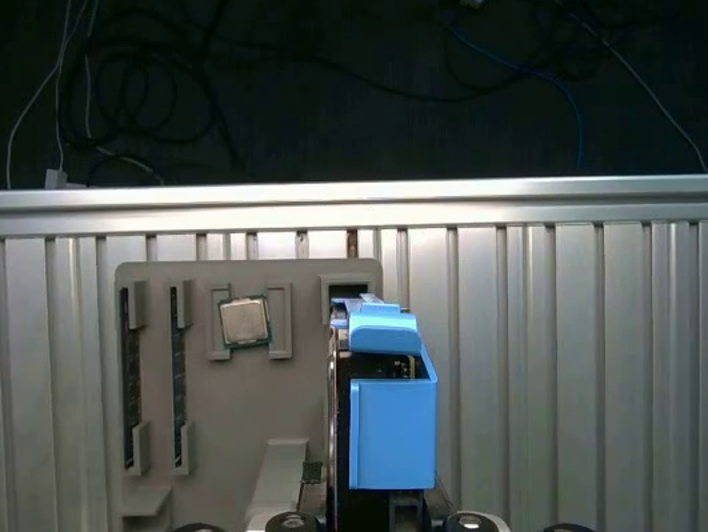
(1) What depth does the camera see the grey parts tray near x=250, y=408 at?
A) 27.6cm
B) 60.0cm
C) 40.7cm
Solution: C)
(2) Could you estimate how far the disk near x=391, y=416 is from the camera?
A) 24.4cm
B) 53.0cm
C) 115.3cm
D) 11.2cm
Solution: D)
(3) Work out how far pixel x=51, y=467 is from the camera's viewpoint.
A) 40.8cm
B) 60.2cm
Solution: A)
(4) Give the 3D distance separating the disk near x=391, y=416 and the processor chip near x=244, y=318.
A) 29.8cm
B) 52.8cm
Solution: A)
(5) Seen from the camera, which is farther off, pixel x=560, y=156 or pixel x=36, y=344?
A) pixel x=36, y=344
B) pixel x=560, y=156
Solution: B)
